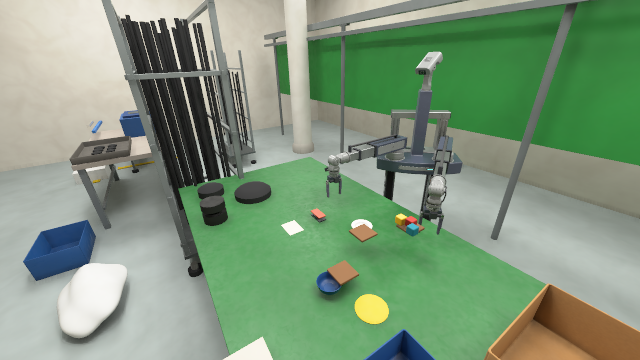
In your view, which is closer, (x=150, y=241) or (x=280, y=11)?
(x=150, y=241)

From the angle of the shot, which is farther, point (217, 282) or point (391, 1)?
point (391, 1)

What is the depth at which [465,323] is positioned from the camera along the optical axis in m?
0.922

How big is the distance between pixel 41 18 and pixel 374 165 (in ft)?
19.784

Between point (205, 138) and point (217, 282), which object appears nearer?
point (217, 282)

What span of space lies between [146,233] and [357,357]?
9.157 ft

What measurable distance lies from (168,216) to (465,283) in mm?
3146

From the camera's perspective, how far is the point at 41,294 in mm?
2055

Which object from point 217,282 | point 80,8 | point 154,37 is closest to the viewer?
point 217,282

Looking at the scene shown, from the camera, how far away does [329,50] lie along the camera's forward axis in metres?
4.182

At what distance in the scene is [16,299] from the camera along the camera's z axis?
2.017 meters

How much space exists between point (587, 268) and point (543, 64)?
1.746 meters

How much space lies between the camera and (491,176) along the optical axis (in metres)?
3.823

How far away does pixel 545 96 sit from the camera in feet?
6.323

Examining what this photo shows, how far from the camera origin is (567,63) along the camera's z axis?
1894 mm

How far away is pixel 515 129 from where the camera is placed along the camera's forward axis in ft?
7.470

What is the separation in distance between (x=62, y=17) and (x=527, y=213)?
7573 mm

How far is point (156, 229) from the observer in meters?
2.822

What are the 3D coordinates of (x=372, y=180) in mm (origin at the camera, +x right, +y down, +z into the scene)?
(789, 8, 3806)

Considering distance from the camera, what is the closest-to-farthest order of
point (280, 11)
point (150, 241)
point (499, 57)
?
point (499, 57) < point (150, 241) < point (280, 11)

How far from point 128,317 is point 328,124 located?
6.117m

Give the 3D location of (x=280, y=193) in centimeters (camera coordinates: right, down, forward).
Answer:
(-29.0, 9.9, 186.2)

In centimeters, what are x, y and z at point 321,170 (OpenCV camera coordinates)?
(1.3, -8.4, 222.8)
